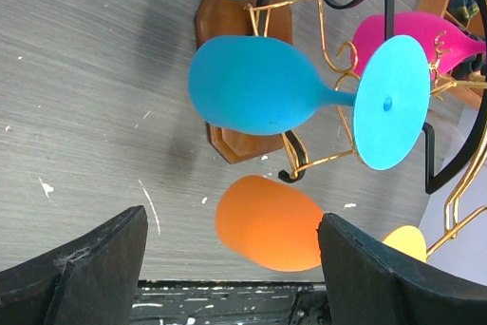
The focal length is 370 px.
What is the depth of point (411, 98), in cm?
22.4
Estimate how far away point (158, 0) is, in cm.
39.0
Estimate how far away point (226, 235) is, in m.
0.357
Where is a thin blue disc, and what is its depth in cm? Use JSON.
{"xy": [392, 100], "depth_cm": 21.6}
